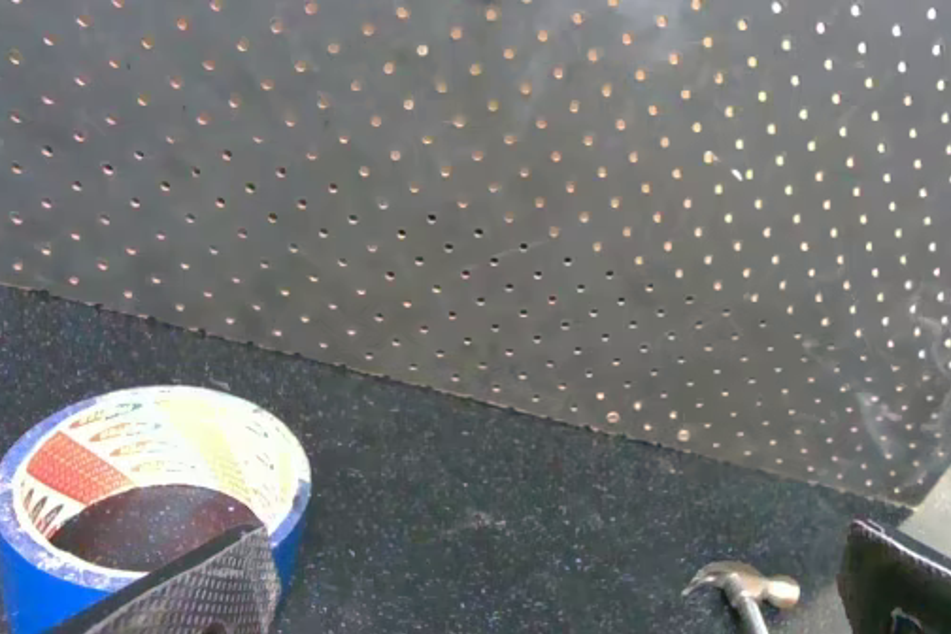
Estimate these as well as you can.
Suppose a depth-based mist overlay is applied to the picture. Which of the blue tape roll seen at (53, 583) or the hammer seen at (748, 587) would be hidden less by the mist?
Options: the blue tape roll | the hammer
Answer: the blue tape roll
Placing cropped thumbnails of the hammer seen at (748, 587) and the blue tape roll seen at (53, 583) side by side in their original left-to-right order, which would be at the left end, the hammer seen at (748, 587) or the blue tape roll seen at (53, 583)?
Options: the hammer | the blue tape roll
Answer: the blue tape roll
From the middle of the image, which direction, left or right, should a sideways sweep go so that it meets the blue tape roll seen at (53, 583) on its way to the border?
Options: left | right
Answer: left
